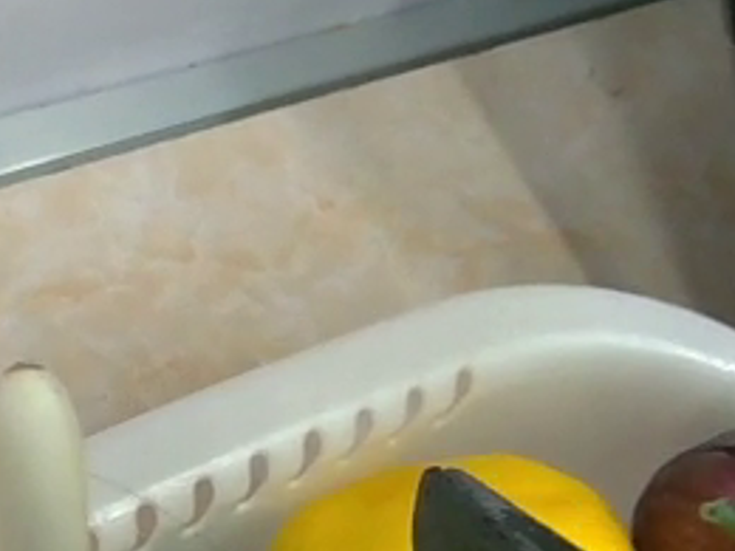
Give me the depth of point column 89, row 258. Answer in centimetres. 39.0 cm.
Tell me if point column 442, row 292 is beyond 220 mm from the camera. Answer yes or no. Yes.
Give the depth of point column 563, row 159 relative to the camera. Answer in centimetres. 48.4 cm.
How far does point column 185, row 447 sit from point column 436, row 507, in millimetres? 87 mm.
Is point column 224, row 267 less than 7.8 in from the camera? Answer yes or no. No.
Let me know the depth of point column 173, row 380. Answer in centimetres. 38.3 cm.
